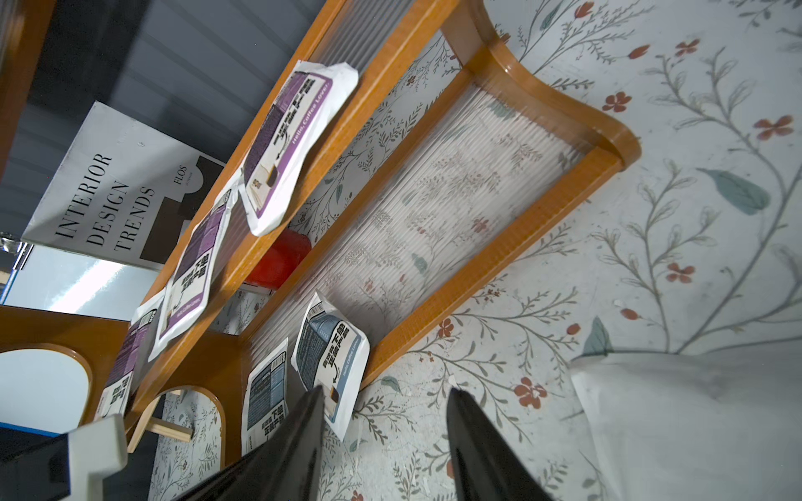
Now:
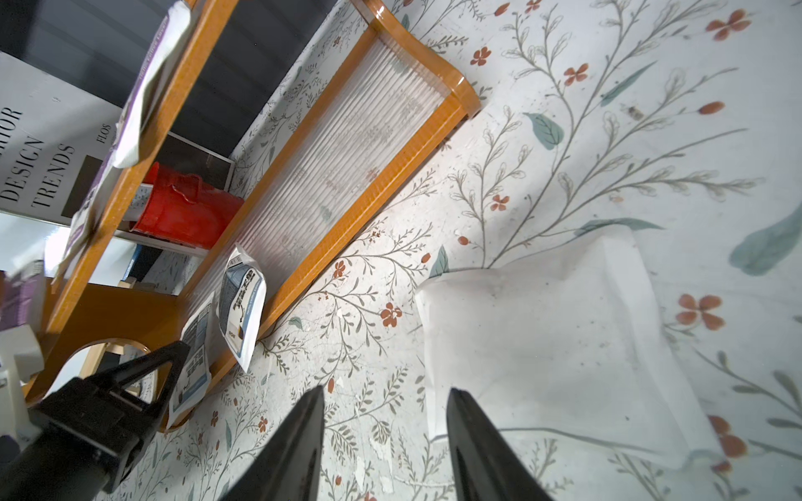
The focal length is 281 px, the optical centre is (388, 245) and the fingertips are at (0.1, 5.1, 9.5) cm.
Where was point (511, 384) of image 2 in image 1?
out of view
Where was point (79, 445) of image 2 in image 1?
out of view
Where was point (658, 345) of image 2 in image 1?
out of view
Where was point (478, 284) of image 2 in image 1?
[680, 377]
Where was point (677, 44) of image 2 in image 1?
out of view
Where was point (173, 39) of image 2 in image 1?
[338, 101]
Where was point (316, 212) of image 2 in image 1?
[406, 261]
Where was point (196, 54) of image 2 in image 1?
[359, 116]
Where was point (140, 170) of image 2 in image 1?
[272, 235]
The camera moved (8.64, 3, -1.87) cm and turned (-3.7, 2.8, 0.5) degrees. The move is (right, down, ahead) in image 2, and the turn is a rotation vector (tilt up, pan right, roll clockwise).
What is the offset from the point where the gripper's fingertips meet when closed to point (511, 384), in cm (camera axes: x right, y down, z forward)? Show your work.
In image 1: out of view, so can't triangulate
Depth ~ 15.6 cm
Right of the camera ~ 6.9 cm
Down from the camera ~ 7.2 cm
Offset = (right, down, depth) - fingertips = (6.9, 7.2, 15.6) - (0.1, 5.1, 9.5) = (6.8, 2.1, 6.1) cm
Between the fingers? no
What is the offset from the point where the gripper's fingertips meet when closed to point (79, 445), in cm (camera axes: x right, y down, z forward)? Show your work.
In image 1: out of view, so can't triangulate
Depth ~ 19.0 cm
Right of the camera ~ -20.9 cm
Down from the camera ~ 12.7 cm
Offset = (right, down, depth) - fingertips = (-20.9, 12.7, 19.0) - (0.1, 5.1, 9.5) = (-21.0, 7.6, 9.5) cm
Between the fingers? no
